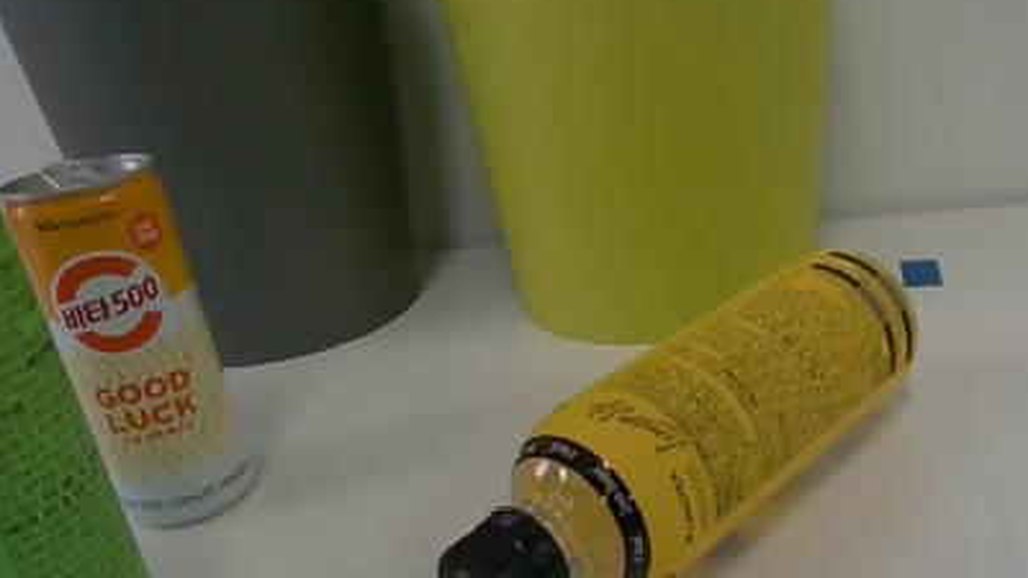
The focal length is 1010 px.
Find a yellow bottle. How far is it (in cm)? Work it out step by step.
Location: (710, 425)
Edge pixels: (622, 366), (734, 533)
Size in pixels = √((734 - 622)² + (533 - 366)²) = 201 px
Real size ≈ 6.2 cm
Depth = focal length × real size / size in pixels = 1010 × 6.2 / 201 = 31.2 cm
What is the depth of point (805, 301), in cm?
34.8
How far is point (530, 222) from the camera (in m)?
0.481
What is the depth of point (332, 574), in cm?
35.1
